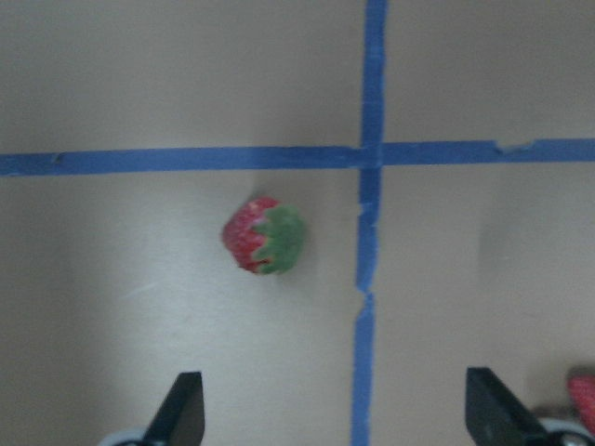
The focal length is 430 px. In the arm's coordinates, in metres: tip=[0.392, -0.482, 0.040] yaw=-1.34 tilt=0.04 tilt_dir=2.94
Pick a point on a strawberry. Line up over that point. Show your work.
Strawberry: pixel (263, 234)
Going straight down, the gripper lands at: (326, 332)
Error right in the picture ≈ -0.025 m
Error up in the picture ≈ 0.053 m
Picture right, in the arm's axes = (cos(yaw), sin(yaw)) = (cos(-1.34), sin(-1.34)) = (0.229, -0.973)
Picture up, in the arm's axes = (-sin(yaw), cos(yaw)) = (0.973, 0.229)
Move = error right * picture right + error up * picture up = -0.025 * (0.229, -0.973) + 0.053 * (0.973, 0.229) = (0.046, 0.036) m
Target = tip + move = (0.392, -0.482) + (0.046, 0.036) = (0.438, -0.446) m
Distance to move = sqrt(0.046^2 + 0.036^2) = 0.058 m
Lined up before the move (within 0.02 m)? 0.058 >= 0.02, so no
